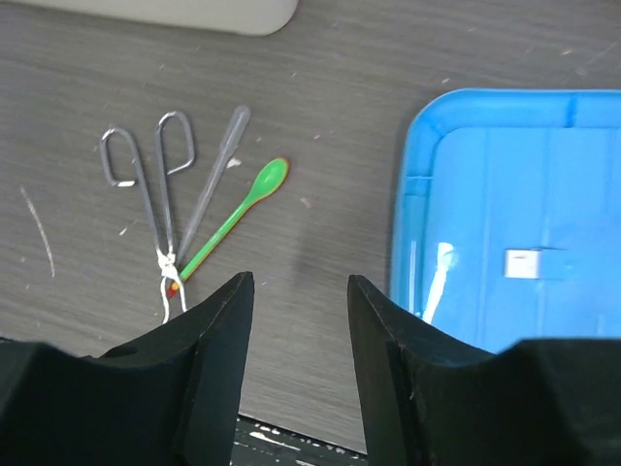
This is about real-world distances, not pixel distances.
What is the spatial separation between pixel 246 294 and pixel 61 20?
316mm

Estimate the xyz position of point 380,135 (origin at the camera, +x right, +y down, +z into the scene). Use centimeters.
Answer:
(5.7, -7.6, 28.6)

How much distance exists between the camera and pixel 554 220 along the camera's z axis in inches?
10.61

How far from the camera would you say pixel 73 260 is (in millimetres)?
313

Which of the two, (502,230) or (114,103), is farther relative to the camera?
(114,103)

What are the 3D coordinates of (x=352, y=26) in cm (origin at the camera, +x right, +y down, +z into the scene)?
(3.6, -15.9, 28.6)

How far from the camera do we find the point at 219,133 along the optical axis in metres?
0.298

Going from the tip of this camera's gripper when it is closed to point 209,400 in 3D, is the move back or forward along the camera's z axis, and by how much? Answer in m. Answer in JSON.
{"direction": "back", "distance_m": 0.064}

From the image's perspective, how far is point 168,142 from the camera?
0.992 ft

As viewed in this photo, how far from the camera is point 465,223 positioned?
27.6 cm

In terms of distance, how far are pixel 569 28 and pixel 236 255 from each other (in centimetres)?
29.5

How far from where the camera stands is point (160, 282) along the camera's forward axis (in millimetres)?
306

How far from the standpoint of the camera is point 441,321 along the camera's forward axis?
0.279 metres

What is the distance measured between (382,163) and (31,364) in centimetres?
27.3

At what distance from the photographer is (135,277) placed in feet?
1.009

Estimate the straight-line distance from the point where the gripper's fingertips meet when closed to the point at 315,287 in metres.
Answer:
0.146

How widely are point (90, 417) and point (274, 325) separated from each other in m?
0.256

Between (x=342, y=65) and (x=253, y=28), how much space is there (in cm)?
7.5

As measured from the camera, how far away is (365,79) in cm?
28.6

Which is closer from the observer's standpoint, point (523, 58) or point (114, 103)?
point (523, 58)

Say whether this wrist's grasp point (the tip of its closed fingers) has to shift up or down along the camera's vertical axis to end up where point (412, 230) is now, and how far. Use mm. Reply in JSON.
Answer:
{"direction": "up", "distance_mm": 23}

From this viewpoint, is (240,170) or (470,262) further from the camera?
(240,170)

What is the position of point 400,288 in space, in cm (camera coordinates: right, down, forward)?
(6.9, 3.8, 27.9)

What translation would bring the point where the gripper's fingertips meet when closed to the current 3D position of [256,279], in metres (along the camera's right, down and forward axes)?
(-0.036, 0.015, 0.148)
